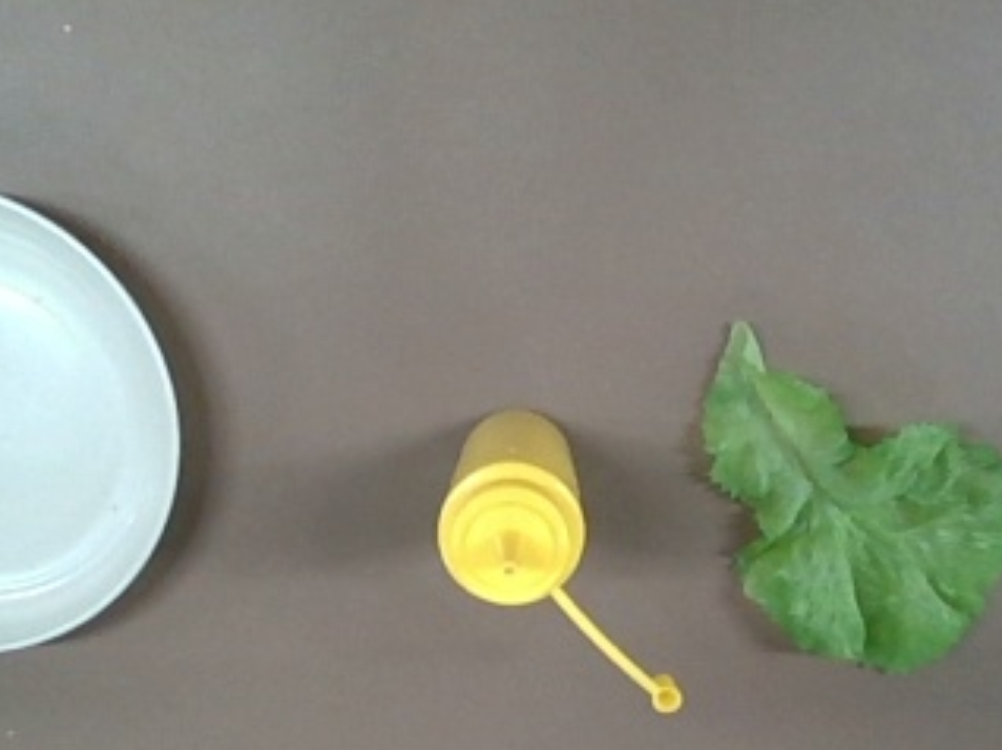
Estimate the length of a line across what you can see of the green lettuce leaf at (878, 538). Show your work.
Real size: about 14.6 cm
Endpoints: (703, 452), (991, 594)
Size in pixels = sqrt((991 - 703)^2 + (594 - 452)^2) = 321 px
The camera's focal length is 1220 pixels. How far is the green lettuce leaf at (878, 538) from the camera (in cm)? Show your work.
Depth = focal length * real size / size in pixels = 1220 * 14.6 / 321 = 55.5 cm
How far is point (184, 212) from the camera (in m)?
0.506
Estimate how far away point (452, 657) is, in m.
0.554
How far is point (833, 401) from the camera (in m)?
0.505
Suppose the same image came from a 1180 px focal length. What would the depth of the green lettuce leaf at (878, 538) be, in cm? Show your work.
Depth = focal length * real size / size in pixels = 1180 * 14.6 / 321 = 53.7 cm
